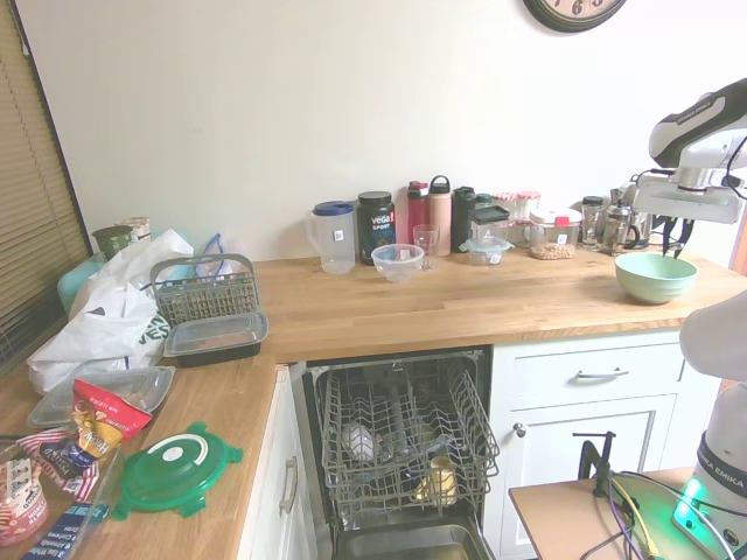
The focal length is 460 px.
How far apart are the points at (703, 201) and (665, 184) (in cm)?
7.9
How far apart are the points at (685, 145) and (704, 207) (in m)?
0.237
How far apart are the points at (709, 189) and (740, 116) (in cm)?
31.0
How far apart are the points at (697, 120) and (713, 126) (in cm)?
4.0
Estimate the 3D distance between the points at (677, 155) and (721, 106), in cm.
13.2
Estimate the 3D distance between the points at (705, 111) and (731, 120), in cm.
5.4
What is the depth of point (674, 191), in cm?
98.0
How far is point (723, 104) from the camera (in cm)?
70.3
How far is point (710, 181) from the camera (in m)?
0.922
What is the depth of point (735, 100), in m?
0.678
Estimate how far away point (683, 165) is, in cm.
85.0
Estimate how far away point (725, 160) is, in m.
0.827
